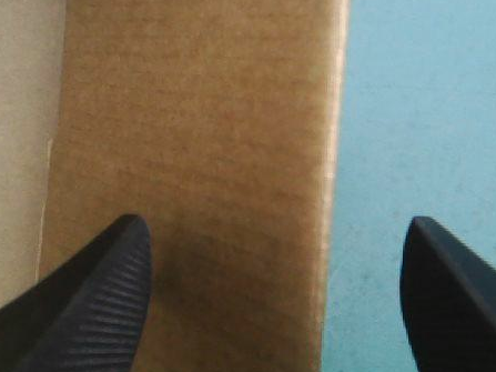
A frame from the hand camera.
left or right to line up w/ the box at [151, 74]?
left
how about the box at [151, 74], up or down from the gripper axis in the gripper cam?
up
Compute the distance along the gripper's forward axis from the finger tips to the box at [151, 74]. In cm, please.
2.7 cm
